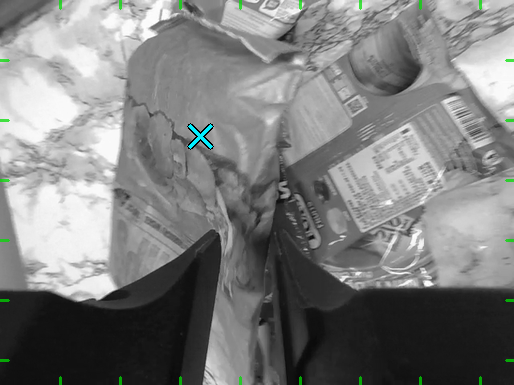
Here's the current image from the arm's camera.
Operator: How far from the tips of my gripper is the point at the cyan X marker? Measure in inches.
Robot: I'd put it at 2.5 inches.
